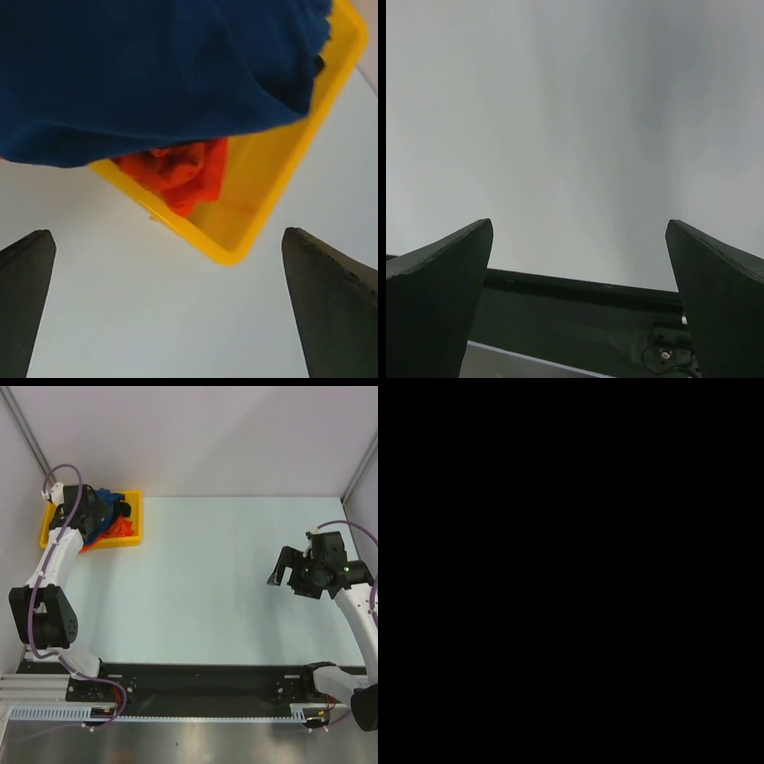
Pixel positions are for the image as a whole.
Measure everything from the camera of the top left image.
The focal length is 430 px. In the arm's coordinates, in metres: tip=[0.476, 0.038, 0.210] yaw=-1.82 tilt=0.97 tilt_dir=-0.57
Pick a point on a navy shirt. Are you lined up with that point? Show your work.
Navy shirt: at (101, 30)
Going straight down, the gripper lands at: (63, 213)
Error right in the image ≈ -0.010 m, after correcting for the viewing angle (in raw pixels, the point is right of the landing spot)
Error up in the image ≈ 0.087 m
Image right, in the arm's axes = (cos(yaw), sin(yaw)) = (cos(-1.82), sin(-1.82)) = (-0.247, -0.969)
Image up, in the arm's axes = (-sin(yaw), cos(yaw)) = (0.969, -0.247)
Move = error right · image right + error up · image up = -0.010 · (-0.247, -0.969) + 0.087 · (0.969, -0.247) = (0.087, -0.012) m
Target = tip + move = (0.476, 0.038) + (0.087, -0.012) = (0.563, 0.026) m
Length of the move = √(0.087² + (-0.012)²) = 0.088 m
Lined up (within 0.02 m)? 0.088 ≥ 0.02, so no
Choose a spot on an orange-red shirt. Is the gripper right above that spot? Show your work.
Orange-red shirt: at (173, 166)
Going straight down, the gripper lands at: (63, 213)
Error right in the image ≈ 0.054 m
Error up in the image ≈ 0.032 m
Image right, in the arm's axes = (cos(yaw), sin(yaw)) = (cos(-1.82), sin(-1.82)) = (-0.247, -0.969)
Image up, in the arm's axes = (-sin(yaw), cos(yaw)) = (0.969, -0.247)
Move = error right · image right + error up · image up = 0.054 · (-0.247, -0.969) + 0.032 · (0.969, -0.247) = (0.018, -0.060) m
Target = tip + move = (0.476, 0.038) + (0.018, -0.060) = (0.494, -0.022) m
Length of the move = √(0.018² + (-0.060)²) = 0.063 m
Lined up (within 0.02 m)? 0.063 ≥ 0.02, so no
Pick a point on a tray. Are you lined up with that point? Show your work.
Tray: at (334, 87)
Going straight down, the gripper lands at: (63, 213)
Error right in the image ≈ 0.211 m
Error up in the image ≈ 0.102 m
Image right, in the arm's axes = (cos(yaw), sin(yaw)) = (cos(-1.82), sin(-1.82)) = (-0.247, -0.969)
Image up, in the arm's axes = (-sin(yaw), cos(yaw)) = (0.969, -0.247)
Move = error right · image right + error up · image up = 0.211 · (-0.247, -0.969) + 0.102 · (0.969, -0.247) = (0.047, -0.230) m
Target = tip + move = (0.476, 0.038) + (0.047, -0.230) = (0.523, -0.192) m
Length of the move = √(0.047² + (-0.230)²) = 0.235 m
Lined up (within 0.02 m)? 0.235 ≥ 0.02, so no
